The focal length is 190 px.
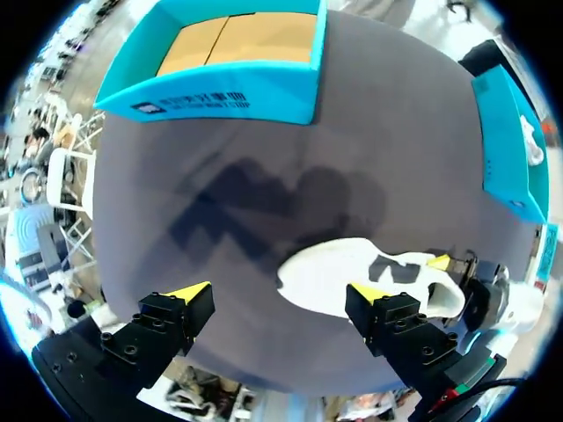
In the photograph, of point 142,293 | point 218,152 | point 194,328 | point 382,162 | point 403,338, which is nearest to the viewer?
point 403,338

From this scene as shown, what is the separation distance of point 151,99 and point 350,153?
305 mm

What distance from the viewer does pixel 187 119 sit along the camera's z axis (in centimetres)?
27.5

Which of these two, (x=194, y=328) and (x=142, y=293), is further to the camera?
(x=142, y=293)

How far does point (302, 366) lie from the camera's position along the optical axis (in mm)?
321

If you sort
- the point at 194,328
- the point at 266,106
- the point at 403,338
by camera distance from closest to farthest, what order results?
the point at 403,338
the point at 194,328
the point at 266,106

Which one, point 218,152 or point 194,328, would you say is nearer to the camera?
point 194,328

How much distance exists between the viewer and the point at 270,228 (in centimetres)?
28.4

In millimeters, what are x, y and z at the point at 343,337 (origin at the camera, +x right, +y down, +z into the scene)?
(126, 242, 297)

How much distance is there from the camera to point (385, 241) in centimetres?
26.4

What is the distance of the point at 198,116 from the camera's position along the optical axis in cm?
26.4

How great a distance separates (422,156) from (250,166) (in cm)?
29.0

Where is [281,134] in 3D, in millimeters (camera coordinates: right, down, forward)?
(3, -121, 262)

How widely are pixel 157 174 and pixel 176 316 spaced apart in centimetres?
32.5

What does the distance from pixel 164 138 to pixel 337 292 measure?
0.391 meters

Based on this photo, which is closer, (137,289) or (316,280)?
(316,280)

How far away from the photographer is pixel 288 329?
308mm

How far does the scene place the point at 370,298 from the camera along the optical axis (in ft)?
0.242

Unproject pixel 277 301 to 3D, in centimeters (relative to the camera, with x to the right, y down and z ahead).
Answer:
(-0.4, 14.9, 30.1)

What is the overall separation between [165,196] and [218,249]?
0.144m

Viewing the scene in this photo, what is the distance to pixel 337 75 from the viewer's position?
9.20 inches

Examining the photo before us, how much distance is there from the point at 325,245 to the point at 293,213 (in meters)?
0.067

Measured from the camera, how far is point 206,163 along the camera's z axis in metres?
0.283
